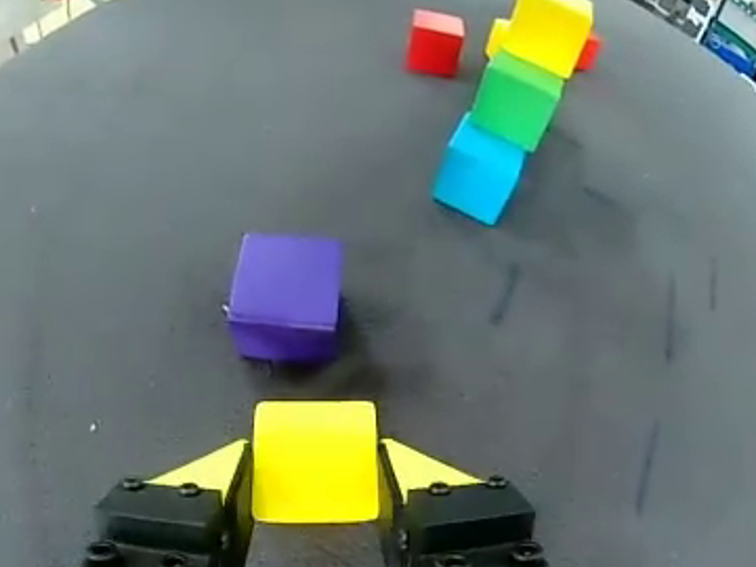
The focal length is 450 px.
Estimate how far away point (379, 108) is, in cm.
21.5
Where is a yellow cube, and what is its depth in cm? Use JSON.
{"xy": [313, 448], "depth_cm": 10.0}
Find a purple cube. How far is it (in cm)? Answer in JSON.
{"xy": [286, 280], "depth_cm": 12.4}
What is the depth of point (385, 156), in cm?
19.5
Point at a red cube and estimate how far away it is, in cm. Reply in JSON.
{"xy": [435, 32], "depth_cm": 21.8}
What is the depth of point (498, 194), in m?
0.165
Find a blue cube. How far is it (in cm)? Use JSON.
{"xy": [481, 164], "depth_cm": 16.2}
